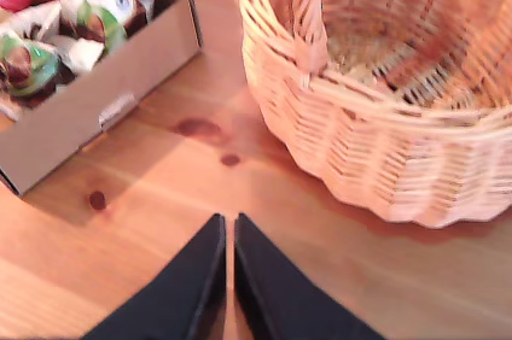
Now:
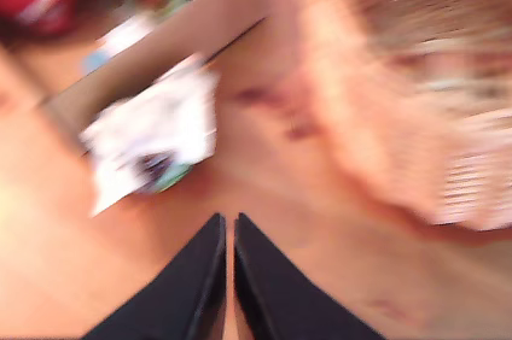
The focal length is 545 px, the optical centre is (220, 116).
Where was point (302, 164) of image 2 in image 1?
[238, 188]
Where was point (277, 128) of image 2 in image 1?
[214, 155]
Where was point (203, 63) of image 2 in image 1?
[142, 97]
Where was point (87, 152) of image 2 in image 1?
[29, 190]
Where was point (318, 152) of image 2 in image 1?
[253, 175]
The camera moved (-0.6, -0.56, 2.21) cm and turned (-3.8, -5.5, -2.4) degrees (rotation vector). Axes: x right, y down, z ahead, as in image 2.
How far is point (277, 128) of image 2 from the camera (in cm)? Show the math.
Match in image 1: (214, 155)
Lens distortion: small
Corrected for the turn = (214, 155) rotated by (3.8, 5.5, 2.4) degrees = (266, 120)
Parallax in x = 266 - 277 = -11 px
Pixels from centre = 266 - 220 = 46 px
Depth = (focal length * move right - pixels from centre * move ahead) / parallax = (545 * (-0.6) - 46 * 2.21) / (-11) = (-327 - 101.66) / (-11) = -428.66 / (-11) = 39.0 cm
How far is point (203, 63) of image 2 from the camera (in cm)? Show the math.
Match in image 1: (142, 97)
Lens distortion: small
Corrected for the turn = (142, 97) rotated by (3.8, 5.5, 2.4) degrees = (196, 59)
Parallax in x = 196 - 203 = -7 px, too small to triangulate
Estimated depth ≈ 43.5 cm
